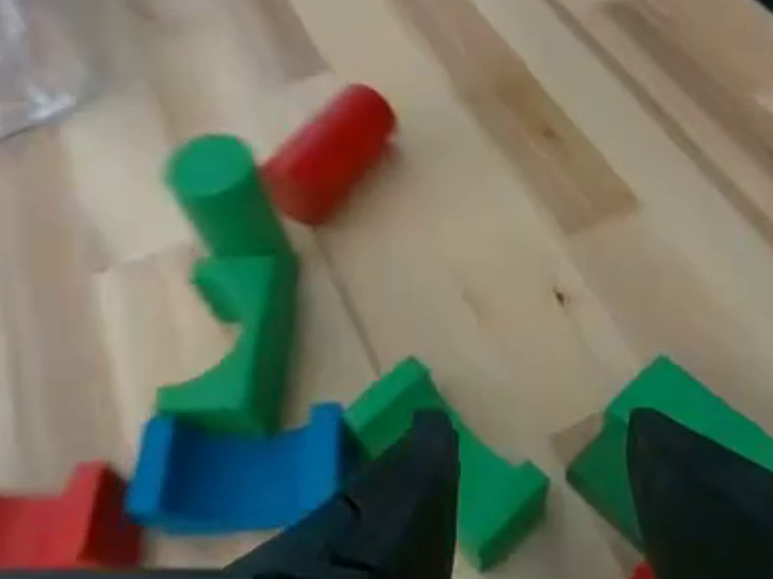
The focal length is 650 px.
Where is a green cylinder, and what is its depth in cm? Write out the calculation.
Location: (211, 175)
Opposite edges: (198, 139), (245, 254)
Size in the image = √((245 - 198)² + (254 - 139)²) = 124 px
Real size ≈ 4.1 cm
Distance from the camera = focal length × real size / size in the image = 650 × 4.1 / 124 = 21.5 cm
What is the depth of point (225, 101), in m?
0.321
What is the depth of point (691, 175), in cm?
28.8
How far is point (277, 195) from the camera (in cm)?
26.5
